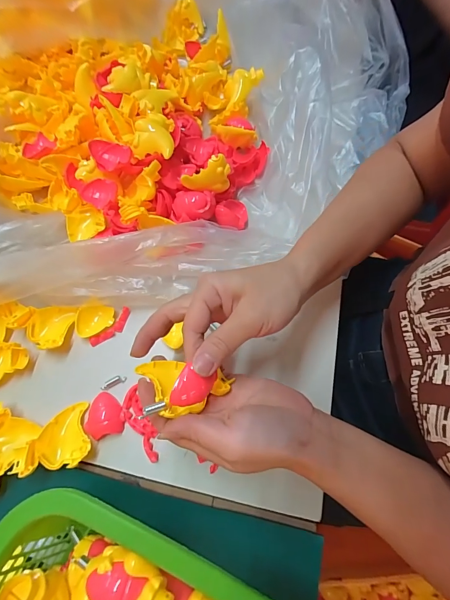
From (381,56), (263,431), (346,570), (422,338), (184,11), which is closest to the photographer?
(263,431)

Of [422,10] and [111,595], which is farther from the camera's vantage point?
[422,10]

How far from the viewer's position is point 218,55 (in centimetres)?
49.0

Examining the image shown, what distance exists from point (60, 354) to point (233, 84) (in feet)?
1.449

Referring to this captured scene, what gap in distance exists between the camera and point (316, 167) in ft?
1.283

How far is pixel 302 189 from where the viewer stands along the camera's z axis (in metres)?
0.396

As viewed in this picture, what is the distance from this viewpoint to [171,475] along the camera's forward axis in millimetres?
315

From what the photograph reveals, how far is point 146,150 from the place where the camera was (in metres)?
0.369

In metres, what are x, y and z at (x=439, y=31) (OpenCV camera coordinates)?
(0.452, -0.566, 0.649)

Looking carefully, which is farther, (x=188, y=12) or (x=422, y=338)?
(x=188, y=12)

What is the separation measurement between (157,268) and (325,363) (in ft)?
0.707

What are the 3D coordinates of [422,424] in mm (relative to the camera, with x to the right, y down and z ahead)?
(169, 106, 269)

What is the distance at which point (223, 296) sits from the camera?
238 mm

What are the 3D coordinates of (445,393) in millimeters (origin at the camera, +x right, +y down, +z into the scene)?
(181, 76, 258)

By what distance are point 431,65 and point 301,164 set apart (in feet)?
2.045

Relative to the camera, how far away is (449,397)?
0.828 ft

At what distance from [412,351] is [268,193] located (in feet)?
0.863

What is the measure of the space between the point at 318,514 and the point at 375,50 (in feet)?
2.087

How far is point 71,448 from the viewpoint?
0.316 meters

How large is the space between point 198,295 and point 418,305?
20.1cm

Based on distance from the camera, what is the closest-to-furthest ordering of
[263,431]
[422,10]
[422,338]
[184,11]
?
1. [263,431]
2. [422,338]
3. [184,11]
4. [422,10]

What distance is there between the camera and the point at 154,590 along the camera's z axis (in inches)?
8.85

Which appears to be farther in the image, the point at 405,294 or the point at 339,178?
the point at 339,178
